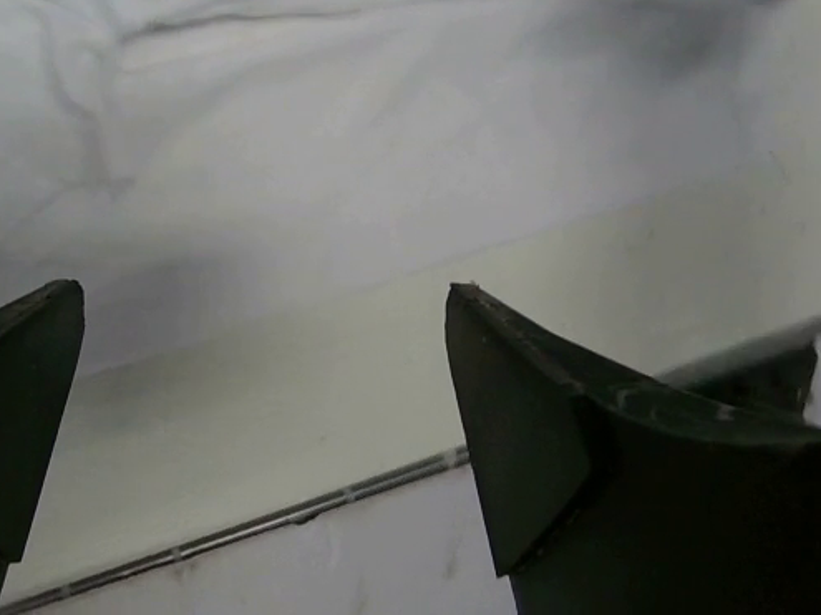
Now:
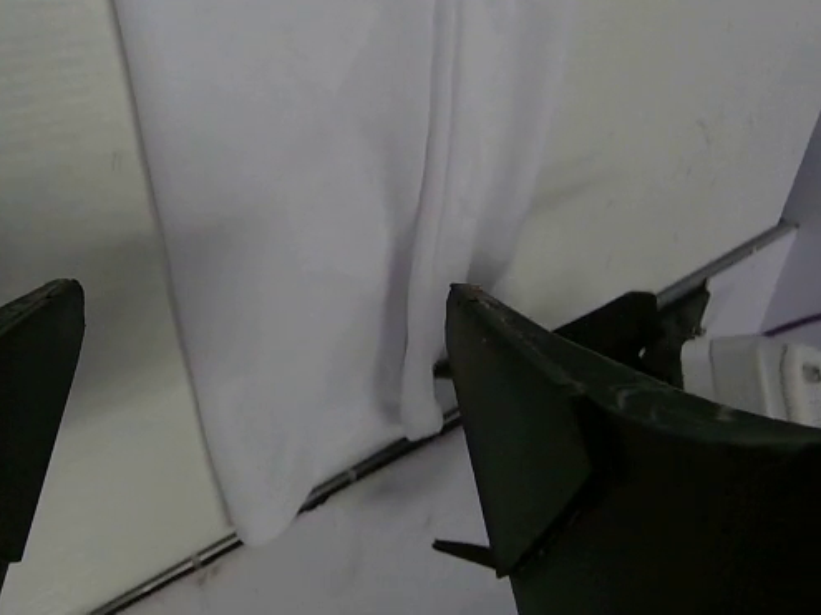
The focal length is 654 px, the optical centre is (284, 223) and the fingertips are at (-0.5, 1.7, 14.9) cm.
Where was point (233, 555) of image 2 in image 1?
[214, 554]
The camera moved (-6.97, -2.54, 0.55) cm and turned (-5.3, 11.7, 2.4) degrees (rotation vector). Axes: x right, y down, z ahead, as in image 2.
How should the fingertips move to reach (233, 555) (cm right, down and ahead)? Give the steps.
In image 1: (214, 554)
Lens distortion: small
Corrected for the turn = (214, 554) rotated by (5.3, -11.7, -2.4) degrees = (93, 498)
Parallax in x = 93 − 233 = -140 px
Pixels from centre = 93 − 284 = -191 px
Depth = (focal length × move right − pixels from centre × move ahead) ÷ parallax = (654 × (-6.97) − (-191) × 0.55) ÷ (-140) = (-4558.38 − (-105.05)) ÷ (-140) = -4453.33 ÷ (-140) = 31.8 cm
Right of the camera ≈ -2.5 cm
Down from the camera ≈ 16.3 cm
From the fingertips = (right, down, depth) − fingertips = (-2.5, 16.3, 31.8) − (-0.5, 1.7, 14.9) = (-2.0, 14.6, 16.9) cm
Between the fingers? no
